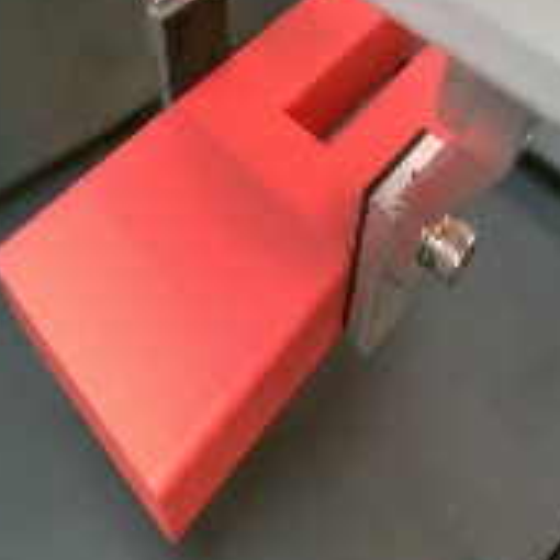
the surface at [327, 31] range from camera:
172 millimetres
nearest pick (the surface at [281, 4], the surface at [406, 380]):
the surface at [406, 380]
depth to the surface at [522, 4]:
64 millimetres
